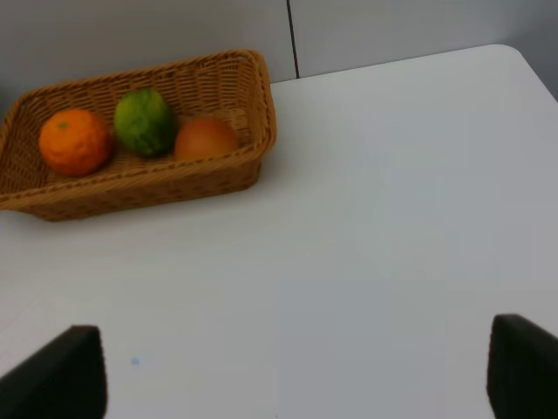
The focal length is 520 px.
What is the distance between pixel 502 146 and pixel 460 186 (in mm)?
73

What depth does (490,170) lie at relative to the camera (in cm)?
51.8

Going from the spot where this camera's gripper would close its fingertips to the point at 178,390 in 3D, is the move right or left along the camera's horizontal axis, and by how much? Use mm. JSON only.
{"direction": "left", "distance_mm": 82}

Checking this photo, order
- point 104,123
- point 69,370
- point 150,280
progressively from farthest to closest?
point 104,123, point 150,280, point 69,370

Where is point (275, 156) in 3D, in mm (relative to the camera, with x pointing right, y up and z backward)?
(-3, 63, -585)

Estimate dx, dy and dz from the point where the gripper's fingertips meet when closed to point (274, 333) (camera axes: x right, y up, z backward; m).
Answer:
(-0.007, -0.068, -0.310)

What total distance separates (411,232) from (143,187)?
0.259 m

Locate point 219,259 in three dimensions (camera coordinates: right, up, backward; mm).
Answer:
(-55, -44, -494)

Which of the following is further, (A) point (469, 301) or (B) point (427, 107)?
(B) point (427, 107)

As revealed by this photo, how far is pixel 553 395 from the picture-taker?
9.4 cm

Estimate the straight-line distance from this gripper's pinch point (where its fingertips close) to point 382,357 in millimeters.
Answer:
302

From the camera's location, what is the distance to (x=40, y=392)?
0.092 meters

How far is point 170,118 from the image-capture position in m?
0.578

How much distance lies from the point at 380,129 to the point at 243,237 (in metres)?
0.205

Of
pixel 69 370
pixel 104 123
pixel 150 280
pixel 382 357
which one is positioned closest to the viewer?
pixel 69 370

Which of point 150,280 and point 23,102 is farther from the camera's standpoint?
point 23,102

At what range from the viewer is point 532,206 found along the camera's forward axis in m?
0.479

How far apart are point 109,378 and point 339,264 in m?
0.214

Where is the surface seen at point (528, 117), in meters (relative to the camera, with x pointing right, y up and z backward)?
(0.266, 0.101, -0.562)

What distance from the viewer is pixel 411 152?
1.817 ft

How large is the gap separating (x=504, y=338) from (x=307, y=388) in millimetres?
304

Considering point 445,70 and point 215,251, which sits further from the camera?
point 445,70

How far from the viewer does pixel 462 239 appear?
0.465 metres

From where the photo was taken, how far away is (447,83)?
0.625 m

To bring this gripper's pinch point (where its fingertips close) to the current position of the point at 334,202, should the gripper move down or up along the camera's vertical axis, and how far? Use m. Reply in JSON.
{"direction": "up", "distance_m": 0.041}

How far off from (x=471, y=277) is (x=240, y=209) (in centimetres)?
22.8

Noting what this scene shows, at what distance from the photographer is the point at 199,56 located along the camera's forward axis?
24.25 inches
